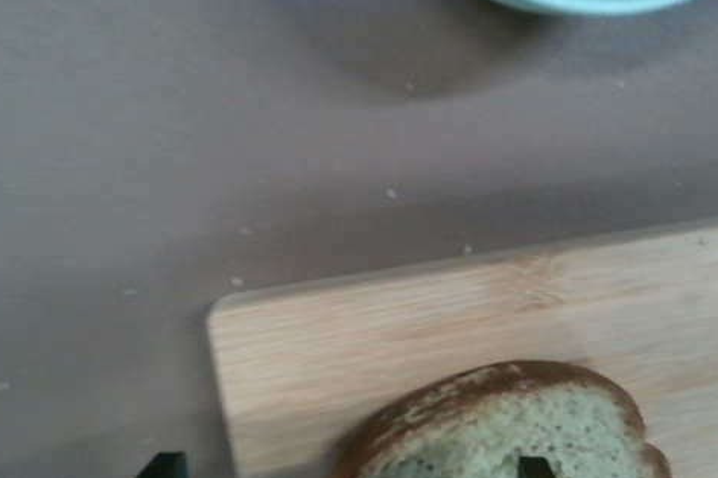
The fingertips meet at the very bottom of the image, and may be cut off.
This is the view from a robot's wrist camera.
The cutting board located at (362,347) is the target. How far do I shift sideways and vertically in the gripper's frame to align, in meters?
right by 0.001m; up by 0.031m

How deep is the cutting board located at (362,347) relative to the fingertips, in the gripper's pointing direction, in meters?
0.018m

